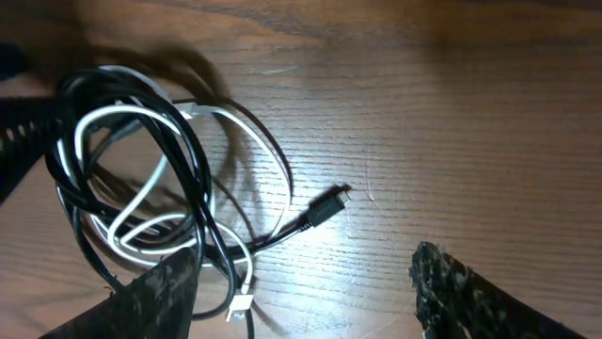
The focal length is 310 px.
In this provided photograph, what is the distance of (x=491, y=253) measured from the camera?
0.176 meters

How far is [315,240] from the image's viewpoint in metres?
0.190

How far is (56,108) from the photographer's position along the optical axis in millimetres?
159

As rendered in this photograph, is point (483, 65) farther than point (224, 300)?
No

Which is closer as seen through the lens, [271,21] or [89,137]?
[271,21]

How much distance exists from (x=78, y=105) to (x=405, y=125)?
0.178 meters

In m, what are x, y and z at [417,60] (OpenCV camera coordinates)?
(0.056, -0.050, 0.143)

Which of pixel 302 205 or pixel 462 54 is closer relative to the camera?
pixel 462 54

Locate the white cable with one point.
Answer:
(107, 112)

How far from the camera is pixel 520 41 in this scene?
0.438 feet

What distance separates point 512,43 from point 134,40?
0.602 feet

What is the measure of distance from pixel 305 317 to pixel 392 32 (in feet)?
0.624

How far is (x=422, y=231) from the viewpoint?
176mm

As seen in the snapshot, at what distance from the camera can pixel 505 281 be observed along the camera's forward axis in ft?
0.594

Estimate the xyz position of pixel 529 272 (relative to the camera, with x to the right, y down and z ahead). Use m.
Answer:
(0.135, 0.061, 0.176)

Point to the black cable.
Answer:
(193, 161)

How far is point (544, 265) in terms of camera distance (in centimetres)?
17.3

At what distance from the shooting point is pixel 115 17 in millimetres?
156
